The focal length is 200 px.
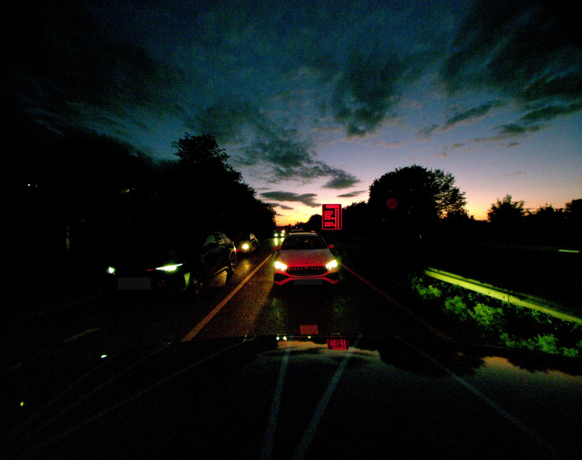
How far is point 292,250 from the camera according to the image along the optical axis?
26.4 ft

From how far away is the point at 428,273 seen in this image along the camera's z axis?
14.7 ft

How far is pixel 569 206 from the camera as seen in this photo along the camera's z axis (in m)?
58.4

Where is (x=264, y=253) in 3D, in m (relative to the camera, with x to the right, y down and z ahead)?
(-2.09, 1.58, 15.36)

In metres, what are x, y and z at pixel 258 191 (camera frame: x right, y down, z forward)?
(-10.11, -12.18, 61.82)

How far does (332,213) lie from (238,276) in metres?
20.4

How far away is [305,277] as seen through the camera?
482cm

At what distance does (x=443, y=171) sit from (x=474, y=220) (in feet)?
143

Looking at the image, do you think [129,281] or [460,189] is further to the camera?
[460,189]

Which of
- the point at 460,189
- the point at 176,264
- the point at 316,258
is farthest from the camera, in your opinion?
the point at 460,189

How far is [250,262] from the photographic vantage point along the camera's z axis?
1102 cm

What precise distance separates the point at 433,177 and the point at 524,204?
39.7ft

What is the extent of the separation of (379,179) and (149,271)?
39773 millimetres

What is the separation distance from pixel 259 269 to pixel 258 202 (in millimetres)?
55525

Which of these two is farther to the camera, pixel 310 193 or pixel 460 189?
pixel 460 189

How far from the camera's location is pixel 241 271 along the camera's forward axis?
340 inches

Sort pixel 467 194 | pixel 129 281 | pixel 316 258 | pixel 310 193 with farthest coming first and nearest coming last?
pixel 467 194, pixel 310 193, pixel 316 258, pixel 129 281

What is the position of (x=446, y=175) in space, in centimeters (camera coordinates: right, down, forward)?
(2229, -826, 2958)

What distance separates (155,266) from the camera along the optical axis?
4524mm

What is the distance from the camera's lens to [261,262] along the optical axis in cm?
1109

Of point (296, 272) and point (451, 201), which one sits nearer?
point (296, 272)

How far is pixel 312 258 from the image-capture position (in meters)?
5.73

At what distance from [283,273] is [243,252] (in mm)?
7863
